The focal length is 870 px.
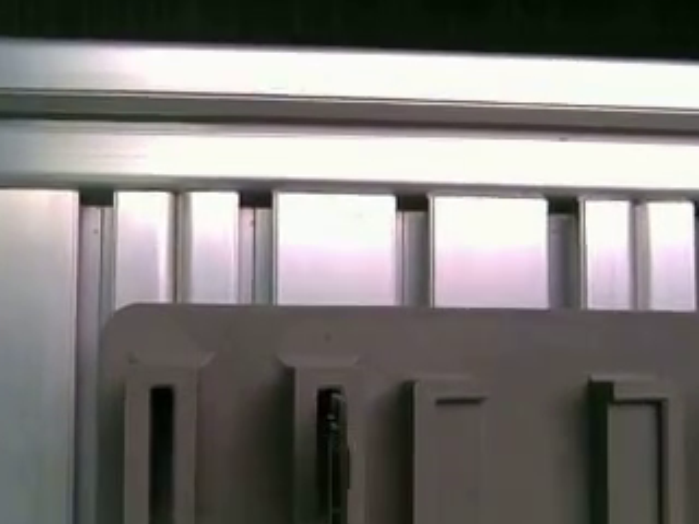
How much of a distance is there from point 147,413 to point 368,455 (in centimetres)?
5.5

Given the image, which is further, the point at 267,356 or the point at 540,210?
the point at 540,210

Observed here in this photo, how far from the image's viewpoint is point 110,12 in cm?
102.8

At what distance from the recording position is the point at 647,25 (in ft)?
3.75

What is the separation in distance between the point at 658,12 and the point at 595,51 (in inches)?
3.97

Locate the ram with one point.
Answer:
(339, 522)

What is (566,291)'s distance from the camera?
0.23 m

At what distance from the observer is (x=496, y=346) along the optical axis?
0.21m

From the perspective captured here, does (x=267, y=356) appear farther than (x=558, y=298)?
No

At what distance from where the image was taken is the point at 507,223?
0.23m

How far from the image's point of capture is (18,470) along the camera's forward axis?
0.20 metres

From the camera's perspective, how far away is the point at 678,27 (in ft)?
3.77

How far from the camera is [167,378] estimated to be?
7.32 inches

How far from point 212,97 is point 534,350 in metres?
0.10

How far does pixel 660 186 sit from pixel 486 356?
66mm

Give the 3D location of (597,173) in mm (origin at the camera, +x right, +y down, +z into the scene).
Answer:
(64, -22, 230)

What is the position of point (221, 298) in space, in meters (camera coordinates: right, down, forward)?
(-0.031, 0.009, 0.211)

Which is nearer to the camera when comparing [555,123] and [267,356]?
[267,356]
